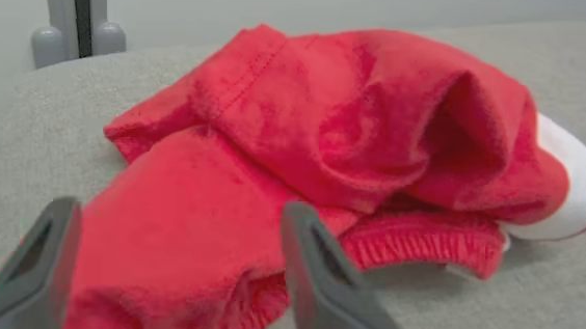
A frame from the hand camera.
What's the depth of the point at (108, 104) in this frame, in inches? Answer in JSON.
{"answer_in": 11.1}
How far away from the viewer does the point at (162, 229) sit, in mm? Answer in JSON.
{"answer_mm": 147}
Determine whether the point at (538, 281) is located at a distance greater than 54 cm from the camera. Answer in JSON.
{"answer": false}
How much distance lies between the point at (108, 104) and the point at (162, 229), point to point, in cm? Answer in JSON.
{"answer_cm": 16.1}
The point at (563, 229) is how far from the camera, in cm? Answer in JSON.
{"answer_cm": 20.4}
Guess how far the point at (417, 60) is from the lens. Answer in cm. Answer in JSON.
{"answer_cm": 16.9}
